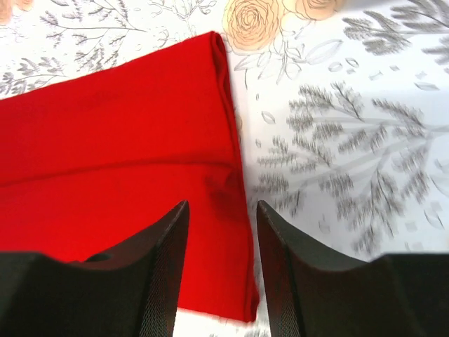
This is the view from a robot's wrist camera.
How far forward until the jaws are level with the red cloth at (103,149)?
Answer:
7.9 centimeters
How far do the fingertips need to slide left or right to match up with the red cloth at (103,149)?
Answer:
Left 10.0 centimeters
